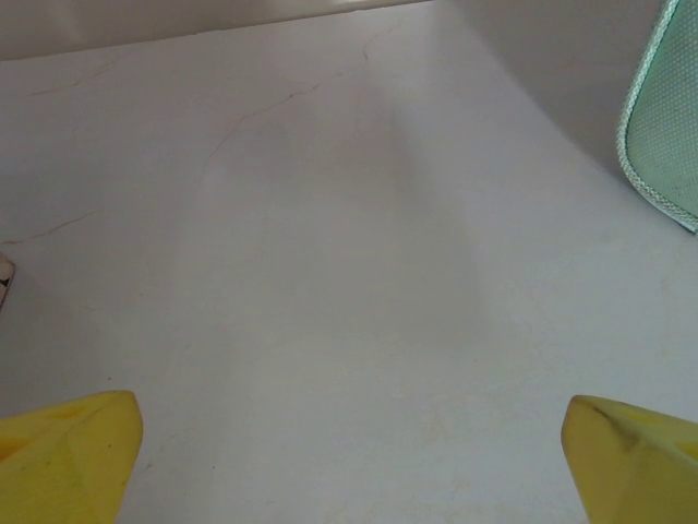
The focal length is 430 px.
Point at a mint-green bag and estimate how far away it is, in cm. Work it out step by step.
Location: (658, 131)
Edge pixels: (658, 22), (658, 207)
Size in pixels = 207 − 22 = 185 px
Real size ≈ 7.5 cm
Distance from the camera = focal length × real size / size in pixels = 430 × 7.5 / 185 = 17.4 cm
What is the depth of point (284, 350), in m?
0.172
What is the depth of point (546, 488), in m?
0.131
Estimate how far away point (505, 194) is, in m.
0.209
